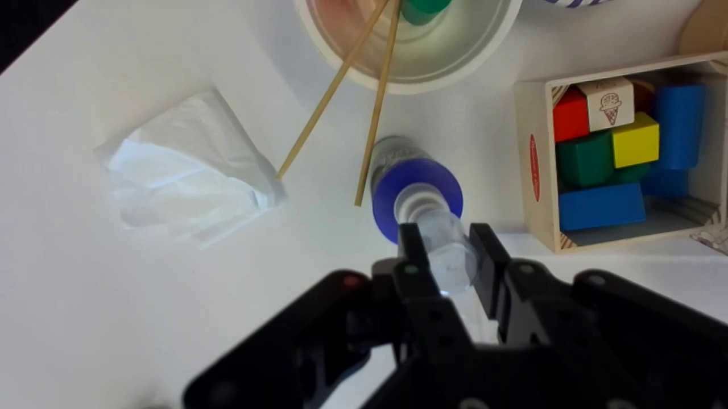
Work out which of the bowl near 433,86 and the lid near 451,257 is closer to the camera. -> the lid
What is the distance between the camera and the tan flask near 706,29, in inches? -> about 12.6 in
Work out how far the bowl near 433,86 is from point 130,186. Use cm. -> about 26.1 cm
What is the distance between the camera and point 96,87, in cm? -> about 34.1 cm
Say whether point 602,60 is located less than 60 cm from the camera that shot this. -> yep
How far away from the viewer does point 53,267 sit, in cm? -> about 38.5 cm
